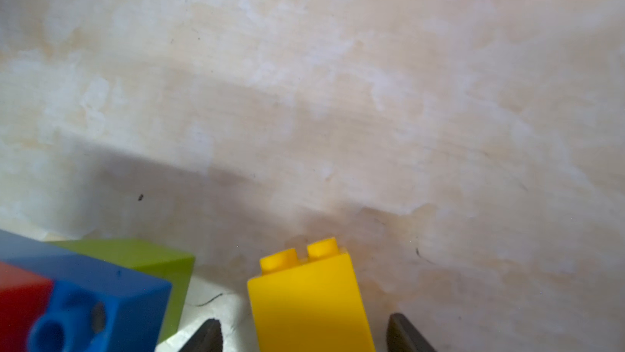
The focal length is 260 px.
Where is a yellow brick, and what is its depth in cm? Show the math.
Location: (314, 338)
Edges: (260, 348), (367, 322)
Apparent size = √((367 - 260)² + (348 - 322)²) = 110 px
Real size ≈ 3.1 cm
Depth = focal length · real size / apparent size = 260 · 3.1 / 110 = 7.3 cm
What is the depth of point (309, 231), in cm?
10.9
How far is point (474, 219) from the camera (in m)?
0.102
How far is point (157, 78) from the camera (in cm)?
13.0
